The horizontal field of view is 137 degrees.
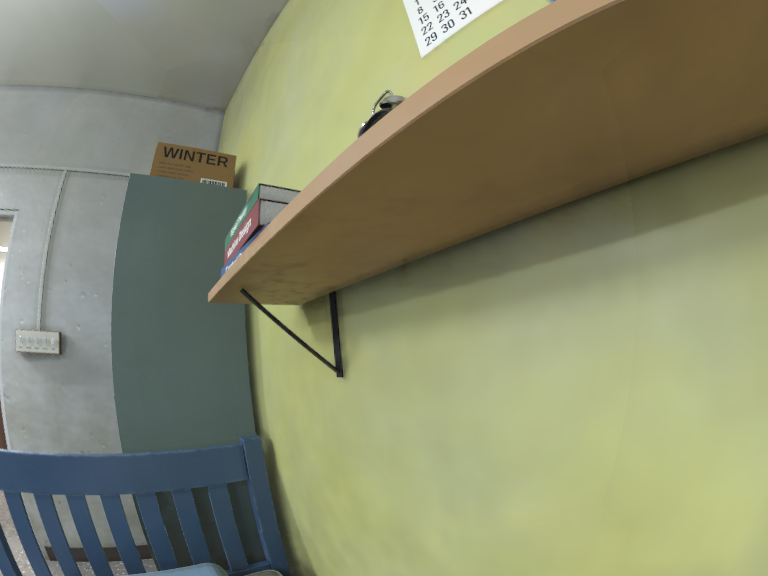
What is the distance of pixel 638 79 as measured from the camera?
4.34 inches

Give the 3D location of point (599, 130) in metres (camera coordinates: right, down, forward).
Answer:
(0.143, -0.104, 0.162)

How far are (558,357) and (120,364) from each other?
3.390ft

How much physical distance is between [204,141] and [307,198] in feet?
7.283

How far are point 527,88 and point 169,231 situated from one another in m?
1.069

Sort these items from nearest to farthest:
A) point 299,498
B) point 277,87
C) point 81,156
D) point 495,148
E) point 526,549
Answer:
1. point 495,148
2. point 526,549
3. point 299,498
4. point 277,87
5. point 81,156

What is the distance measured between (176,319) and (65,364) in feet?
3.648

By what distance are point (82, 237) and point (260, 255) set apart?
1.822 meters

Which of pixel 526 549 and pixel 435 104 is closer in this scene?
pixel 435 104

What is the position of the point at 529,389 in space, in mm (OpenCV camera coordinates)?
(154, 108, 306)

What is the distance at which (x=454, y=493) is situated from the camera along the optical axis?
364 millimetres

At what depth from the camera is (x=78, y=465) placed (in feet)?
1.529

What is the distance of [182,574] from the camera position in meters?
0.456

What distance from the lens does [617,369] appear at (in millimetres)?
237

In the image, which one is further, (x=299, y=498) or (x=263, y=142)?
(x=263, y=142)

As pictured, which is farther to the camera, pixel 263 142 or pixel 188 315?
pixel 263 142

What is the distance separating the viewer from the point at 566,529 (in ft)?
0.794

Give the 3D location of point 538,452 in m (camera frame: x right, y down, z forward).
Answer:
(0.166, 0.177, 0.287)

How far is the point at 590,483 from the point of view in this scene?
0.236 metres

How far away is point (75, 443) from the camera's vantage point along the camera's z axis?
0.990 meters

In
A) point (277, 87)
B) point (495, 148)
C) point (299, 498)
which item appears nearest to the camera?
point (495, 148)

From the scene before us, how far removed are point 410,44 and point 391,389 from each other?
0.598 meters

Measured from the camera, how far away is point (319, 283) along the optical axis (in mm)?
520
